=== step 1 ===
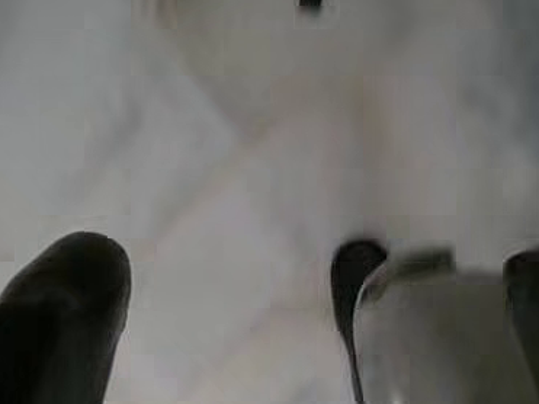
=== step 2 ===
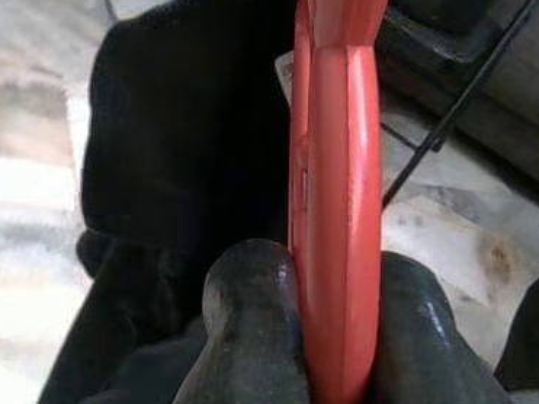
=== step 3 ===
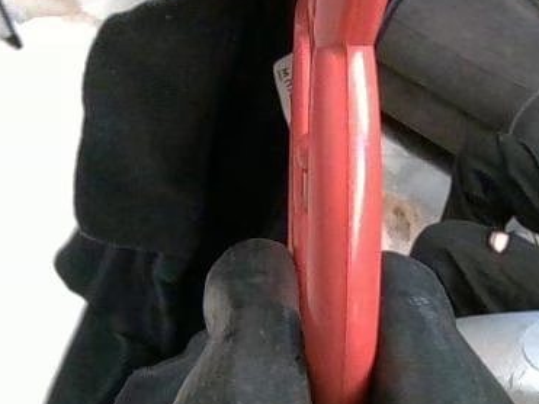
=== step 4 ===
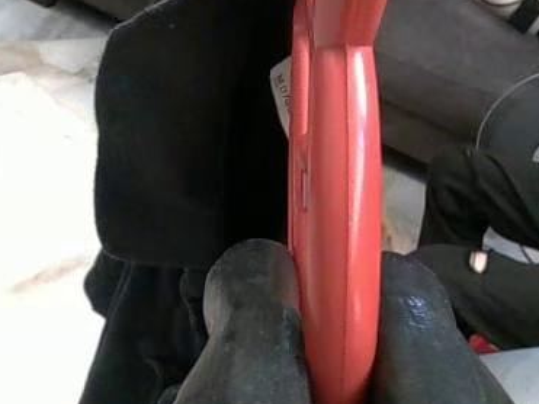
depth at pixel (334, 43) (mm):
69
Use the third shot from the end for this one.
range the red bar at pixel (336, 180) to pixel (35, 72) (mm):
1390
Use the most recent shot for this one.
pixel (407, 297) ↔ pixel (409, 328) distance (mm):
7
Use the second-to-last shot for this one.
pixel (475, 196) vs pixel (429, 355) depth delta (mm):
920
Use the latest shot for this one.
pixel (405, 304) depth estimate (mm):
72
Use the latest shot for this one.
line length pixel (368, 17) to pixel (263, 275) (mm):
34
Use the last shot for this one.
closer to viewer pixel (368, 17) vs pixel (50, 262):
pixel (368, 17)
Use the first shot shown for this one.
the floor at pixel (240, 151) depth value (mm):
628
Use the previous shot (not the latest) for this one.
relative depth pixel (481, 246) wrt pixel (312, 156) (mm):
683
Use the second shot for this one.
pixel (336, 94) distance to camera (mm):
69
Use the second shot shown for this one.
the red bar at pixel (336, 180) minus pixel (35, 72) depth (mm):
-1258
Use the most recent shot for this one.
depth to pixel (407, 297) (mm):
73
